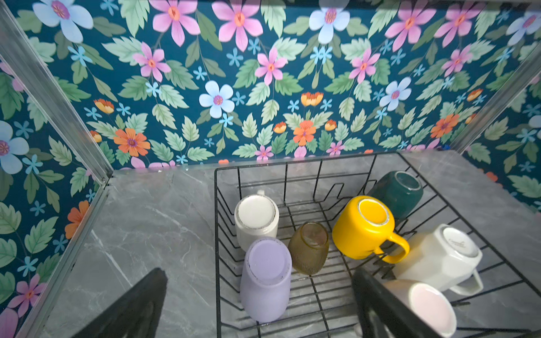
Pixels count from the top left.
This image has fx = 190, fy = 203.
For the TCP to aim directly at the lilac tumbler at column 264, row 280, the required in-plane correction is 0.4 cm to the right and 12.4 cm down.
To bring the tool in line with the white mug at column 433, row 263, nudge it right.
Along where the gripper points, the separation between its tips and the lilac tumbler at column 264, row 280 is 8.3 cm.
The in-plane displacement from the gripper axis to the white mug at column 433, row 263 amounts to 26.3 cm to the right and 16.1 cm down.
